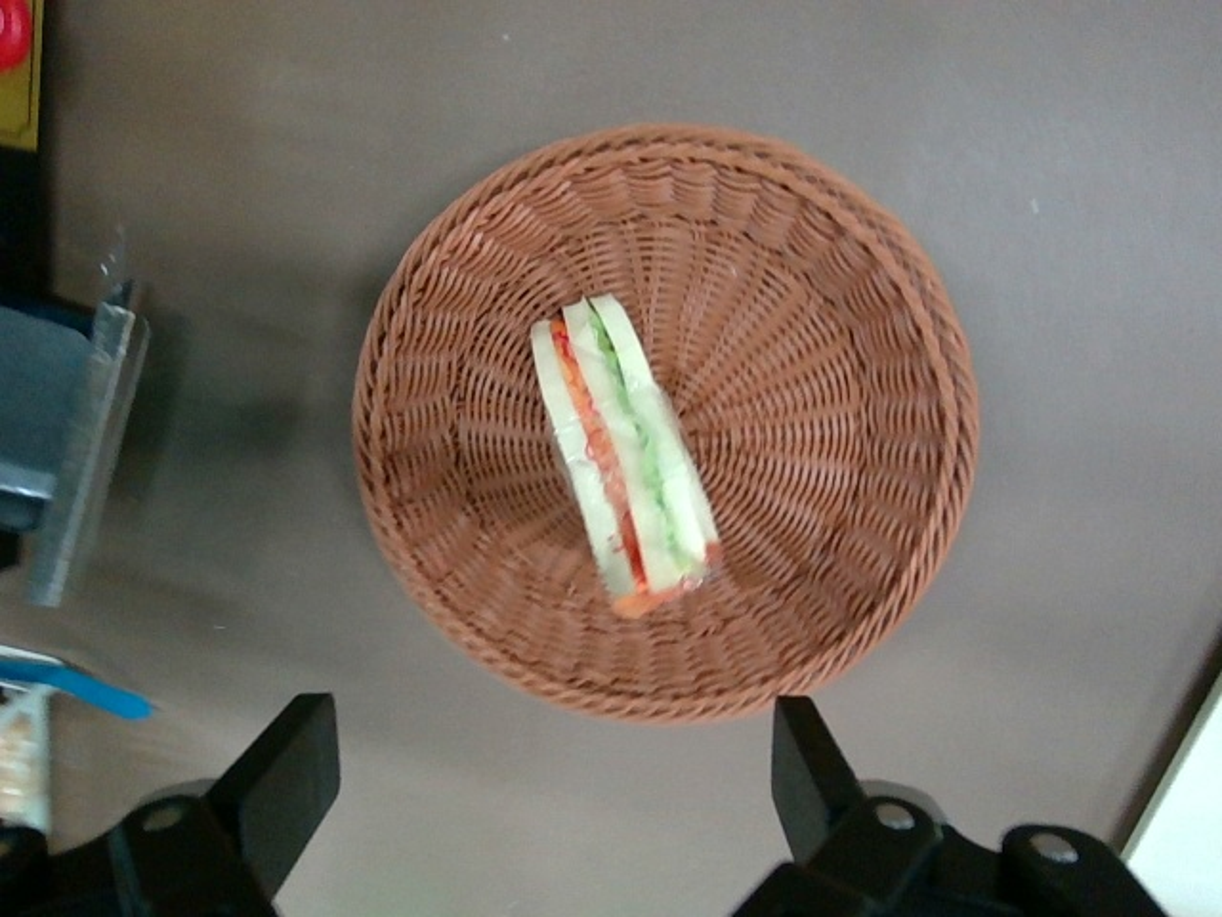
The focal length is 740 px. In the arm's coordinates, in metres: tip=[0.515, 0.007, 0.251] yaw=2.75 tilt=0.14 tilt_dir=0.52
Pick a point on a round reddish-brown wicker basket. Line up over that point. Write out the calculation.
Round reddish-brown wicker basket: pixel (821, 383)
Spot straight below the gripper: (613, 502)
Error right in the image ≈ 0.097 m
Error up in the image ≈ 0.034 m
Image right, in the arm's axes = (cos(yaw), sin(yaw)) = (cos(2.75), sin(2.75)) = (-0.924, 0.382)
Image up, in the arm's axes = (-sin(yaw), cos(yaw)) = (-0.382, -0.924)
Move = error right × image right + error up × image up = 0.097 × (-0.924, 0.382) + 0.034 × (-0.382, -0.924) = (-0.103, 0.006) m
Target = tip + move = (0.515, 0.007) + (-0.103, 0.006) = (0.412, 0.013) m
Distance to move = √((-0.103)² + 0.006²) = 0.103 m
Lined up to begin with (within 0.02 m)? 0.103 ≥ 0.02, so no
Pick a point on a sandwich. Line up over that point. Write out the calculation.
Sandwich: pixel (629, 457)
Spot straight below the gripper: (613, 502)
Error right in the image ≈ 0.006 m
Error up in the image ≈ 0.014 m
Image right, in the arm's axes = (cos(yaw), sin(yaw)) = (cos(2.75), sin(2.75)) = (-0.924, 0.382)
Image up, in the arm's axes = (-sin(yaw), cos(yaw)) = (-0.382, -0.924)
Move = error right × image right + error up × image up = 0.006 × (-0.924, 0.382) + 0.014 × (-0.382, -0.924) = (-0.011, -0.011) m
Target = tip + move = (0.515, 0.007) + (-0.011, -0.011) = (0.504, -0.004) m
Distance to move = √((-0.011)² + (-0.011)²) = 0.016 m
Lined up to begin with (within 0.02 m)? 0.016 < 0.02, so yes
